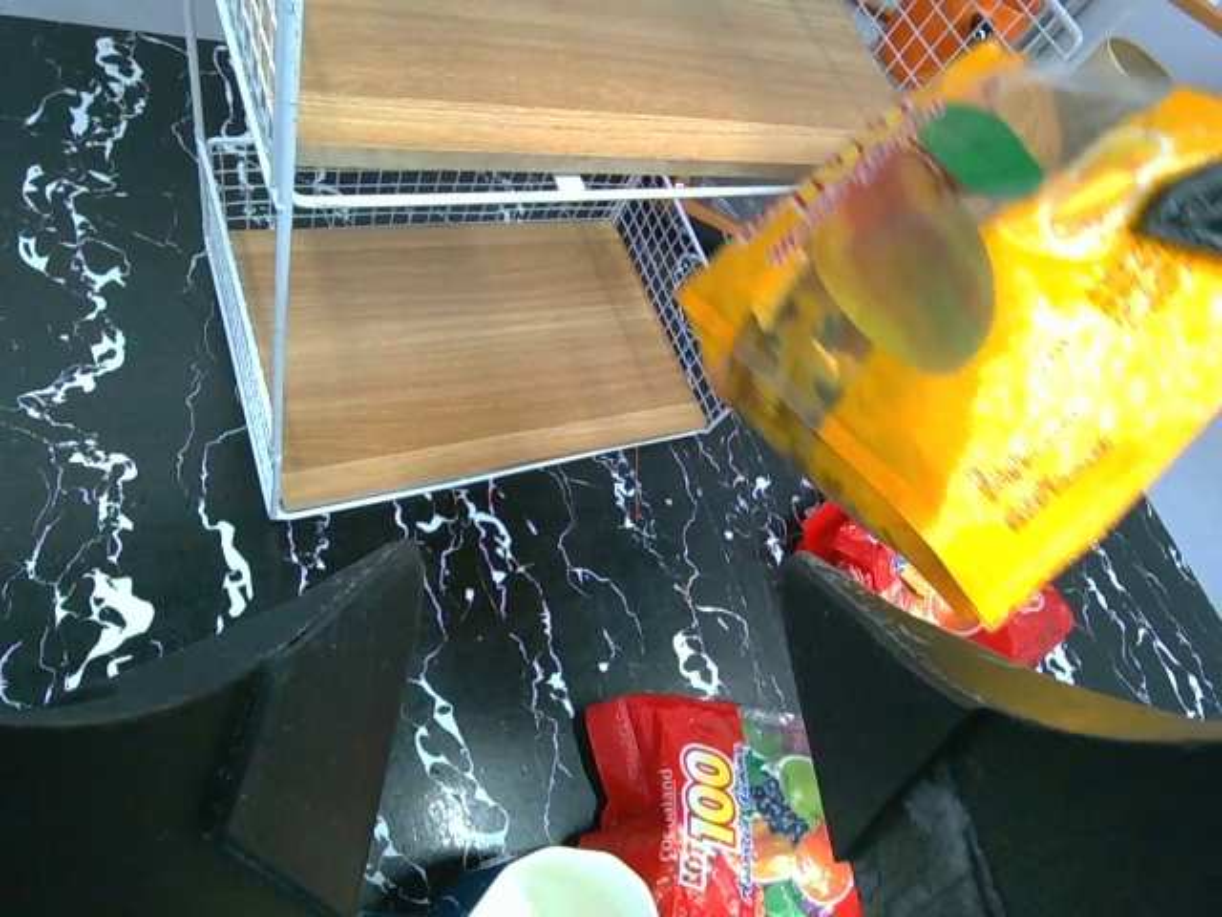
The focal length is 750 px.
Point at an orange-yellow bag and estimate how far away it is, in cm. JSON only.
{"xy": [969, 325], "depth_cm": 18.7}
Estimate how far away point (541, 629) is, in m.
0.441
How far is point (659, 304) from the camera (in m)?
0.578
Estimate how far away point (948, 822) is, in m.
0.080
